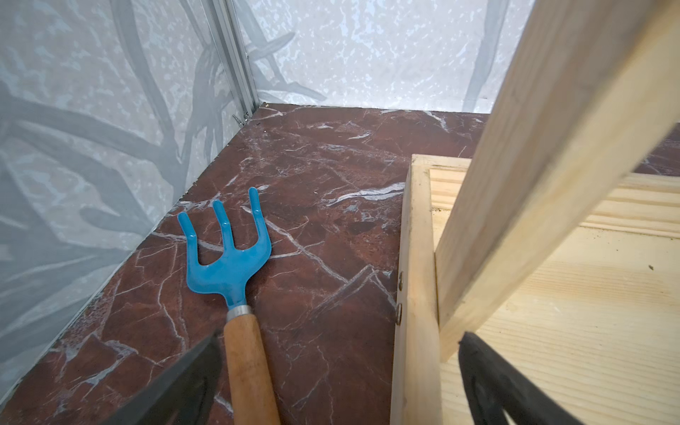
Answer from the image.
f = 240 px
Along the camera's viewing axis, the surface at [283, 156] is 0.311 metres out.
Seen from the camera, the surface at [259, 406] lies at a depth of 0.127 metres.
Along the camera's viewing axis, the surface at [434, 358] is 0.110 metres out.
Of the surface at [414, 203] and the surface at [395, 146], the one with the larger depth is the surface at [395, 146].
